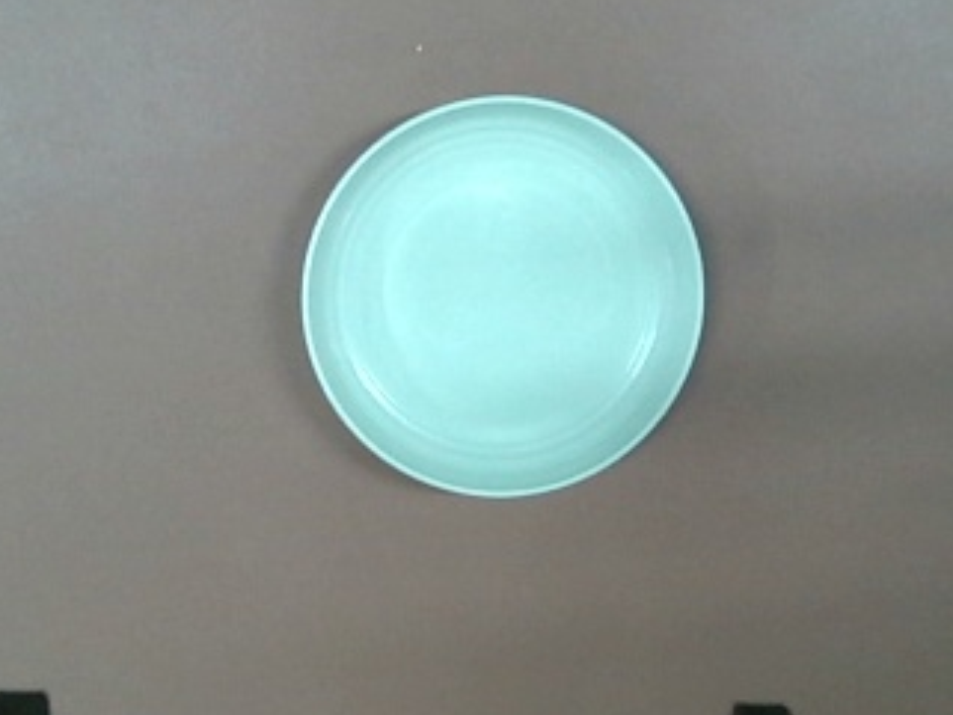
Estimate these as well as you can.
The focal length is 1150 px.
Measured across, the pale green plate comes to 184 millimetres.
